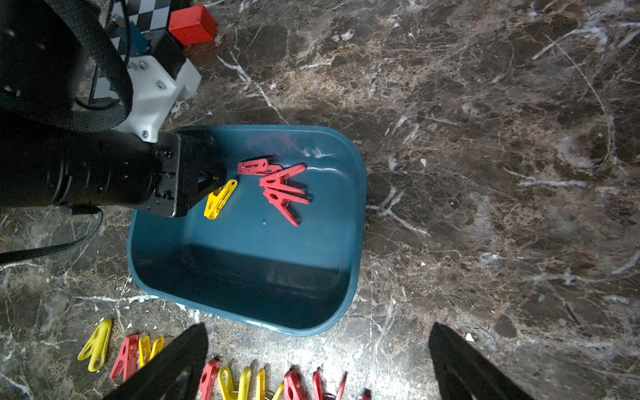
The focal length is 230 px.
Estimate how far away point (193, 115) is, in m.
0.330
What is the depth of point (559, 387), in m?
0.180
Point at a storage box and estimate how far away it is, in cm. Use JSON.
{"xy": [242, 249], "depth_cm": 27.2}
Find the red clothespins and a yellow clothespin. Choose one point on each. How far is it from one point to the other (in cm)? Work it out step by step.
Red clothespins: at (281, 188), depth ≈ 25.7 cm
Yellow clothespin: at (218, 200), depth ≈ 27.5 cm
Gap in the image plane ≈ 8.1 cm
Depth gap = 27.5 - 25.7 = 1.8 cm
Total distance = sqrt(gap in the image plane^2 + depth gap^2) = sqrt(8.1^2 + 1.8^2) = 8.3 cm
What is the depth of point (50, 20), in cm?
10.3
